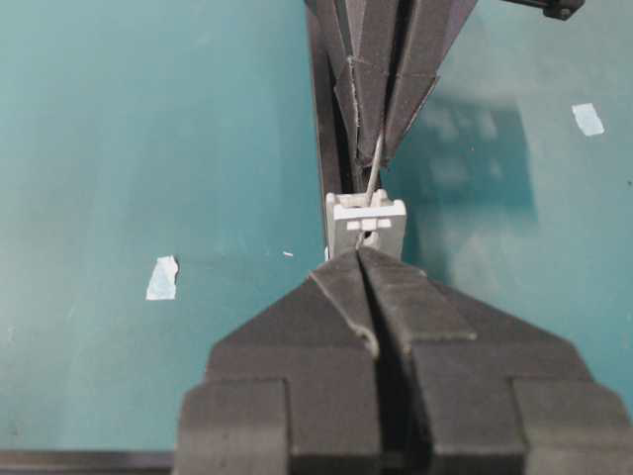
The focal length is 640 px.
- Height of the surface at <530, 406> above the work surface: 0.139 m
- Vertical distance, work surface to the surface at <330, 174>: 0.038 m
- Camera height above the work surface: 0.198 m
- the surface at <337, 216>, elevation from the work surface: 0.064 m
